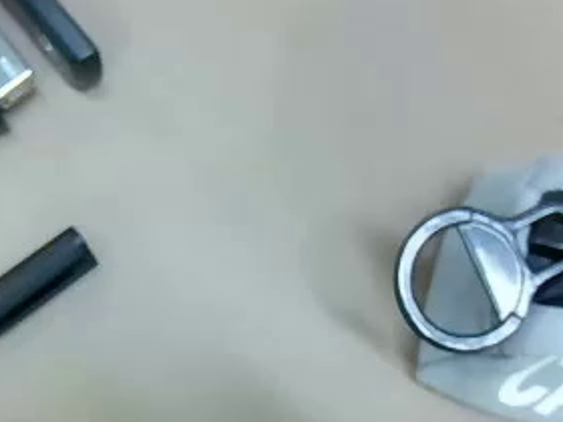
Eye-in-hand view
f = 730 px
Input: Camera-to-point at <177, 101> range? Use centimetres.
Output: about 25.7 cm
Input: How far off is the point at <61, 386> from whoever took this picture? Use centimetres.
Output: about 22.8 cm
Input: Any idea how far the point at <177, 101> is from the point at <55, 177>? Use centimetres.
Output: about 5.1 cm
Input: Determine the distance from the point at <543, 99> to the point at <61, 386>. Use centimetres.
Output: about 22.8 cm
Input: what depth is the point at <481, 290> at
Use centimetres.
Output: about 26.0 cm
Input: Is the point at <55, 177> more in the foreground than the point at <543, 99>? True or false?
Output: true
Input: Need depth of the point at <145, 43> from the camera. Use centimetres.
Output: about 25.8 cm
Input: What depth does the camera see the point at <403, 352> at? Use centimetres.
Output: about 26.5 cm
